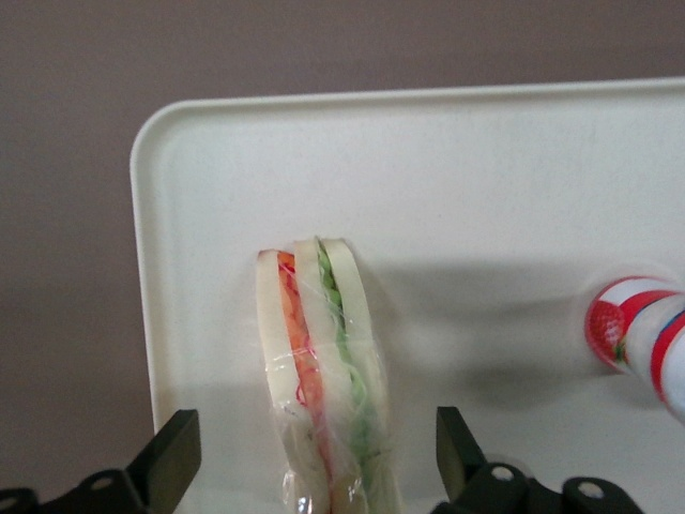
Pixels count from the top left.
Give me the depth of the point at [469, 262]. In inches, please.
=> 8
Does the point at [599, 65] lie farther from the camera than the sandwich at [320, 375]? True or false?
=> true
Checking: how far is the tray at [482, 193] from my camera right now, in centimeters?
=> 21
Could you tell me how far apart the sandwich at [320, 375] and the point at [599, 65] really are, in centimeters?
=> 19
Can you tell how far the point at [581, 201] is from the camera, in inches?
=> 8
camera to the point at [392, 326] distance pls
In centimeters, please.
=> 22
